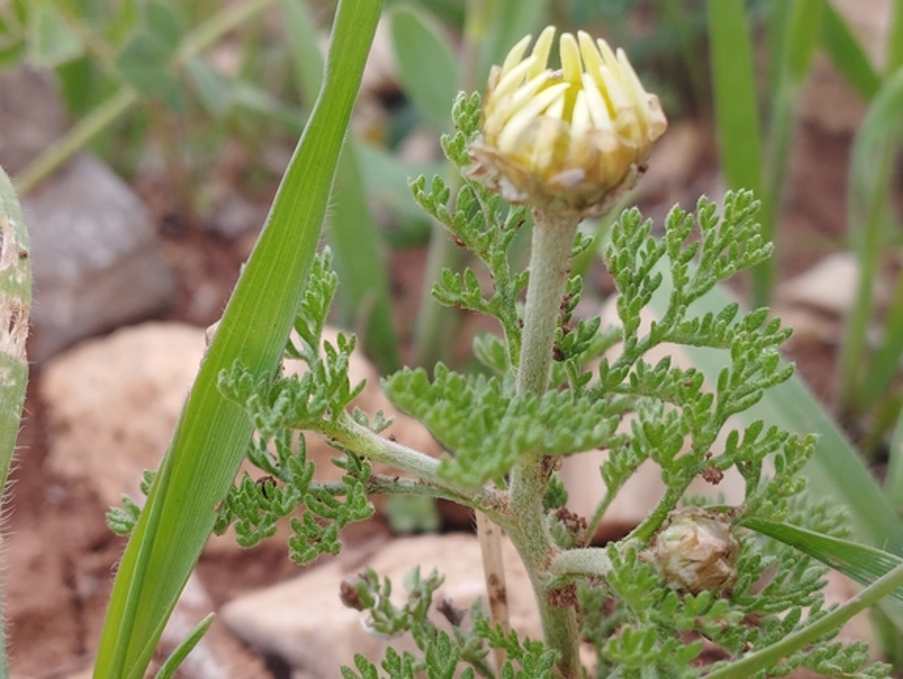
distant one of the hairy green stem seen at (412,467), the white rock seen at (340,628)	the white rock
